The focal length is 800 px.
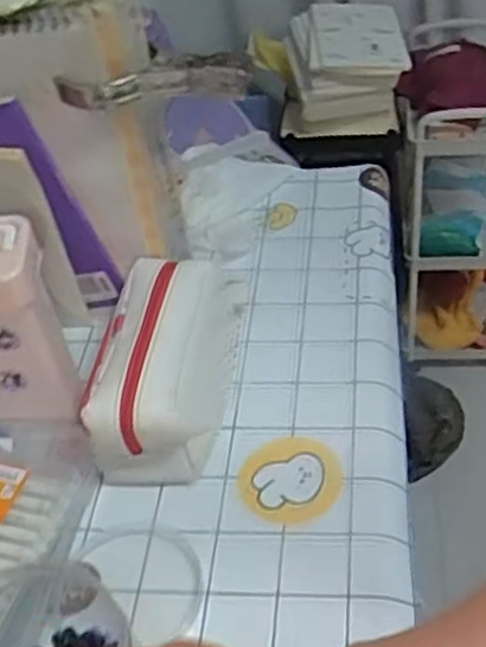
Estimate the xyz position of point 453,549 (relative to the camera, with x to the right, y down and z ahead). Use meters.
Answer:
(0.483, 0.519, 1.773)

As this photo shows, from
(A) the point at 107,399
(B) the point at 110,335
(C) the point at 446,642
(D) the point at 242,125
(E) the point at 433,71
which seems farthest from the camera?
(E) the point at 433,71

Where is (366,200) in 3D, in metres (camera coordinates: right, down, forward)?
(0.137, -0.135, 0.886)

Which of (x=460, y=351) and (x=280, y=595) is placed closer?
(x=280, y=595)

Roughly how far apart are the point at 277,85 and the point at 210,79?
0.973 m

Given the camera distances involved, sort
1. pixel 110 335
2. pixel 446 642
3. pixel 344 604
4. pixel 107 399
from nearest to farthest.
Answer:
pixel 446 642 → pixel 344 604 → pixel 107 399 → pixel 110 335

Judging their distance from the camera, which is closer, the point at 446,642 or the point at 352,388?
the point at 446,642

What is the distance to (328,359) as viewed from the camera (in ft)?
2.321

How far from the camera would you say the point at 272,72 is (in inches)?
59.50

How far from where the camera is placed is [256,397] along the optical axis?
67.8 cm

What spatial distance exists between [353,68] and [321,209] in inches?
21.81

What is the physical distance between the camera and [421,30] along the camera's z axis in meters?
1.582

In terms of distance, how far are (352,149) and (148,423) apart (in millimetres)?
934

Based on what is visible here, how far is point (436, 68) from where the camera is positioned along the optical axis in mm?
1452

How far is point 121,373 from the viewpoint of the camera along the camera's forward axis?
0.592 metres

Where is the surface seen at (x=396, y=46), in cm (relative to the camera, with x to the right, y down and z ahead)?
(25.8, -46.0, 135.5)

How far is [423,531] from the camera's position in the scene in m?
1.780

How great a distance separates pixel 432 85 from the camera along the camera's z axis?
4.627 feet

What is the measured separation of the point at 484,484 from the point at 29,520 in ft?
4.644

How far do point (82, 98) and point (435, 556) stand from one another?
1446 mm

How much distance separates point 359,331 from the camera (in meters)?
0.731

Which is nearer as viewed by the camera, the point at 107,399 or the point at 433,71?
the point at 107,399

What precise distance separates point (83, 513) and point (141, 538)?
0.053 m
